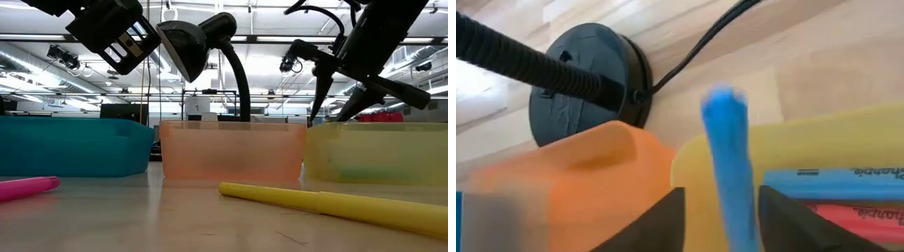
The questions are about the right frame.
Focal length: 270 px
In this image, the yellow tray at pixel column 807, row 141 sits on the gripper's right.
